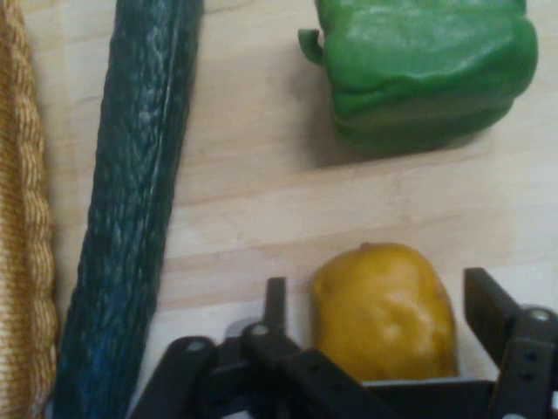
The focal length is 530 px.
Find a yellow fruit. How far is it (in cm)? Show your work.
Pixel: (384, 325)
Opposite edges: (316, 314), (451, 309)
Apparent size = √((451 − 316)² + (314 − 309)²) = 135 px
Actual size ≈ 4.7 cm
Distance from the camera = focal length × actual size ÷ apparent size = 530 × 4.7 ÷ 135 = 18.5 cm
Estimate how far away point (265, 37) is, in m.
0.259
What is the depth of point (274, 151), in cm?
25.0
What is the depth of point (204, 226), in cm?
25.1
